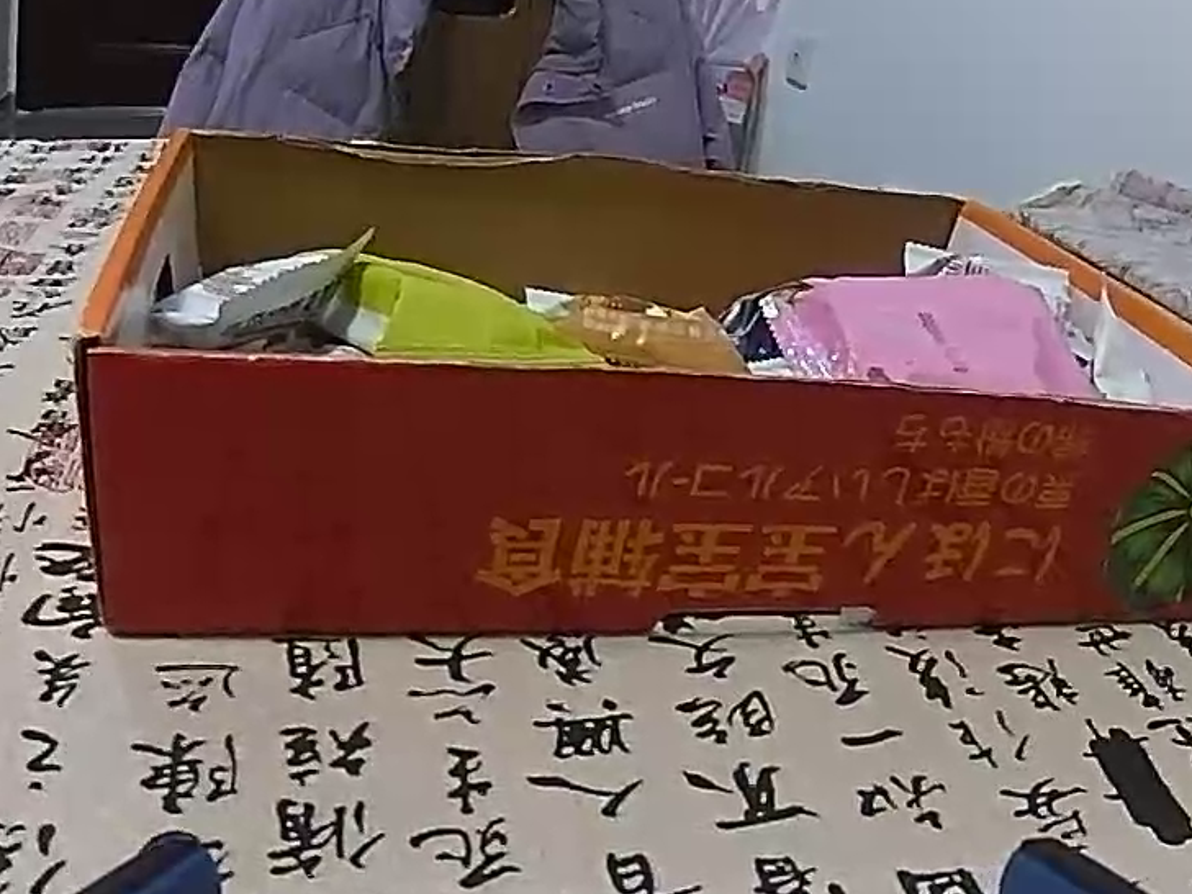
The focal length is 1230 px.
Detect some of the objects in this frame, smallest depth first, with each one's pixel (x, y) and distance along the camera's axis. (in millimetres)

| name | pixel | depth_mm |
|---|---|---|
| green snack packet | [385, 307] | 312 |
| pink snack packet | [981, 333] | 329 |

